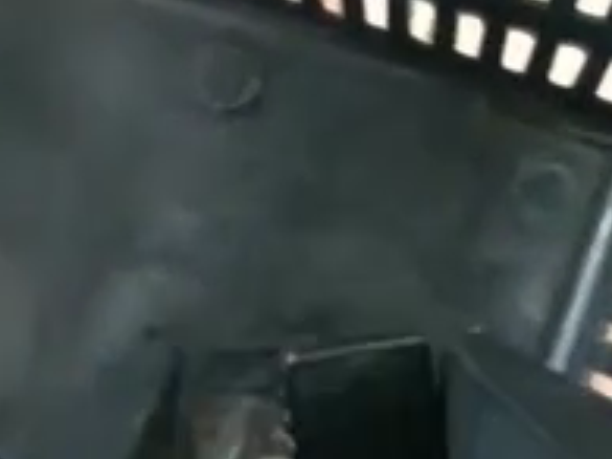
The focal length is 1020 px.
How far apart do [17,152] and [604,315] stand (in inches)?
3.74

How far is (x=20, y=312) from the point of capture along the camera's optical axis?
0.16m

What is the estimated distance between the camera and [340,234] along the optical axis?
157 mm

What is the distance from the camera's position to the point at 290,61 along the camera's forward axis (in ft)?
0.52

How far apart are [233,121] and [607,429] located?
9.1 centimetres

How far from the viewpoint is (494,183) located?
0.15m

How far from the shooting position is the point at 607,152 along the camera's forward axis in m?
0.15

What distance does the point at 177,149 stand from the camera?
16.2cm

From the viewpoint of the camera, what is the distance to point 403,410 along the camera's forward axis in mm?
107

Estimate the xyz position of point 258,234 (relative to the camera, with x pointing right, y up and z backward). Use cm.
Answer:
(-0.8, -0.1, -15.9)

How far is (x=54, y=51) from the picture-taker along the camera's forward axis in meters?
0.17

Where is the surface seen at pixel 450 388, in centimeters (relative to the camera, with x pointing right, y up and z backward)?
(1.4, -1.6, -10.4)

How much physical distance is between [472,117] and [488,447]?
72 millimetres

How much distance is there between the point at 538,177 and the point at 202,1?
2.31 inches

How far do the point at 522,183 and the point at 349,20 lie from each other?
3.5cm

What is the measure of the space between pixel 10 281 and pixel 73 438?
0.09 metres

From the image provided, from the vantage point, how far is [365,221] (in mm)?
156

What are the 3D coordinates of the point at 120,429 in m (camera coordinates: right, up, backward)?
(-0.015, -0.016, -0.080)
